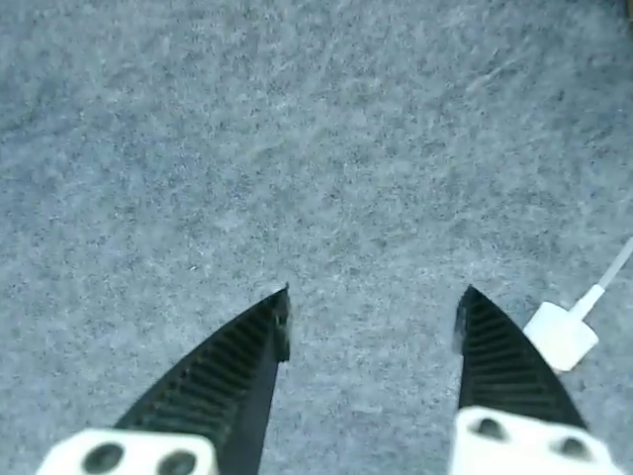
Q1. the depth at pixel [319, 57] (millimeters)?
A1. ~164 mm

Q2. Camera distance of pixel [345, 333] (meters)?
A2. ~0.196 m

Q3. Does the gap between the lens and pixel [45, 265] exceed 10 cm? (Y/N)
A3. Y

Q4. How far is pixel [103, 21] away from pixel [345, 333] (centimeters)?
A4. ~15.7 cm

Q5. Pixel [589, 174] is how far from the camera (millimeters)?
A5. ~167 mm

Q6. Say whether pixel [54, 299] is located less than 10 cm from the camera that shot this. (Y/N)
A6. N

